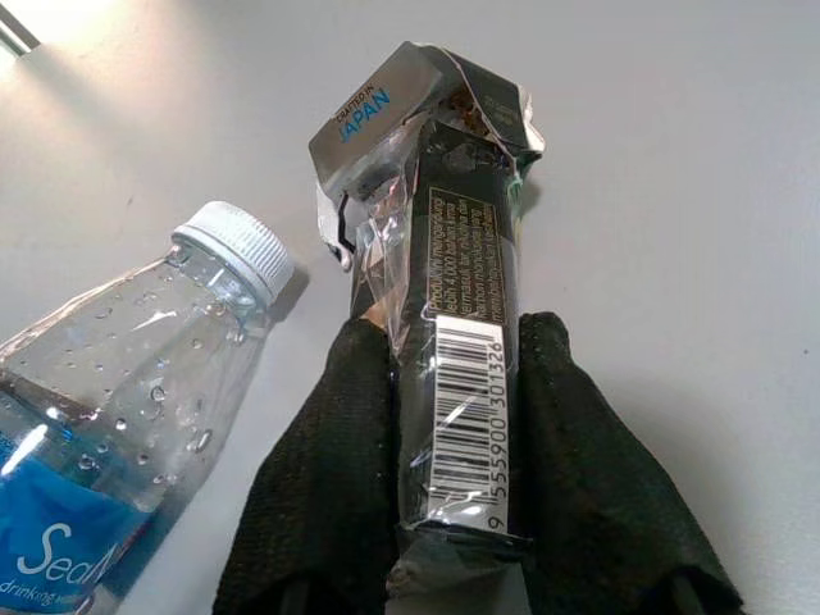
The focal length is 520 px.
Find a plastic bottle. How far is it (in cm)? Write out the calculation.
Position in the image: (123, 387)
Edges: (30, 326), (200, 481)
Span in pixels = √((200 − 30)² + (481 − 326)²) = 230 px
Actual span ≈ 5.6 cm
Depth = focal length × actual span ÷ span in pixels = 520 × 5.6 ÷ 230 = 12.7 cm
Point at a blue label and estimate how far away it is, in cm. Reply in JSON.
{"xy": [64, 532], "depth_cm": 10.4}
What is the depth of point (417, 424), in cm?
6.8
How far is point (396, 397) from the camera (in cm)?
7.3
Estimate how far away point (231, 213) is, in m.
0.14
